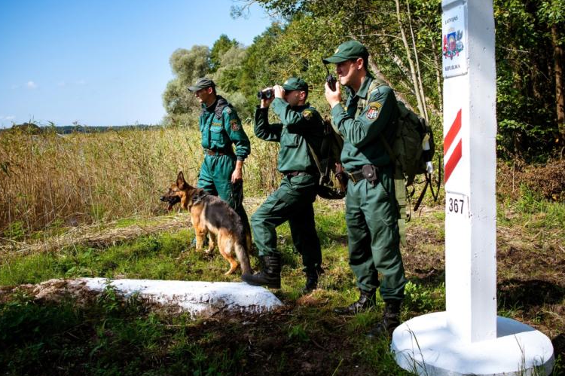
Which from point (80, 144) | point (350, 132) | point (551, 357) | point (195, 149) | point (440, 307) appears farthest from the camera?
point (195, 149)

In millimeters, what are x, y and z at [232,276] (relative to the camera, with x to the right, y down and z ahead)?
(-596, 1050, 5798)

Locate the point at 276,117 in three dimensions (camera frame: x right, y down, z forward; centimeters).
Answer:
(-16, -177, 1212)

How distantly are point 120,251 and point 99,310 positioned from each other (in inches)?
83.6

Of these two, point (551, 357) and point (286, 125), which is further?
point (286, 125)

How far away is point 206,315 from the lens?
4409 millimetres

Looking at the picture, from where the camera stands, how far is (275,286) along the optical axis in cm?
493

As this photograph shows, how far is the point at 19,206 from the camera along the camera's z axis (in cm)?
774

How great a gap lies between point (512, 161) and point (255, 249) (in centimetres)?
590

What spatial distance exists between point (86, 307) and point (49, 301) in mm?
383

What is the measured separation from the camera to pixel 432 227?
750 cm

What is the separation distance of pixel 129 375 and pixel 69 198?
19.2ft

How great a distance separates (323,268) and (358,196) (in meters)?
1.99

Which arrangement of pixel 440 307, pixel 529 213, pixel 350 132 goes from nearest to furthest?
pixel 350 132, pixel 440 307, pixel 529 213

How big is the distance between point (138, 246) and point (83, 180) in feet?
9.21

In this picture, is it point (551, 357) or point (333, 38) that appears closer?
point (551, 357)

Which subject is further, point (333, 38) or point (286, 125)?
point (333, 38)

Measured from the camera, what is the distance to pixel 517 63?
32.3 feet

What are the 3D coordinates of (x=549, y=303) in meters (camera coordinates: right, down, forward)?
(2.47, 1.06, 4.42)

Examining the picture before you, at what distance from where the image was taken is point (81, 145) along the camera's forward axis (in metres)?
9.44

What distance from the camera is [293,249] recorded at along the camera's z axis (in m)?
6.51

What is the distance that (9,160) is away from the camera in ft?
25.8

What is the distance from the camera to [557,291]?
15.5 feet
